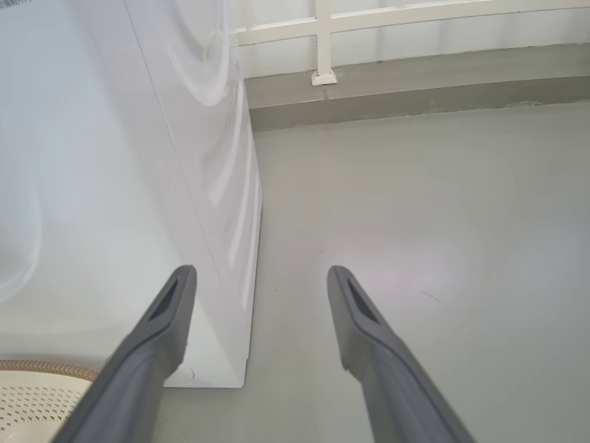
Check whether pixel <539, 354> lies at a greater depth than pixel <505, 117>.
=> No.
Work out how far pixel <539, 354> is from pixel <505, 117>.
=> Around 73.6 cm, point to point.
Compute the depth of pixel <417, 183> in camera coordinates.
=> Pixel <417, 183> sits about 80.8 cm away.
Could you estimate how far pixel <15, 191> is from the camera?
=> 22.6 cm, roughly.
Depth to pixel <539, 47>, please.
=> It's roughly 116.9 cm from the lens.
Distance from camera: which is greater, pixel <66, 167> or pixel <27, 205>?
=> That would be pixel <27, 205>.
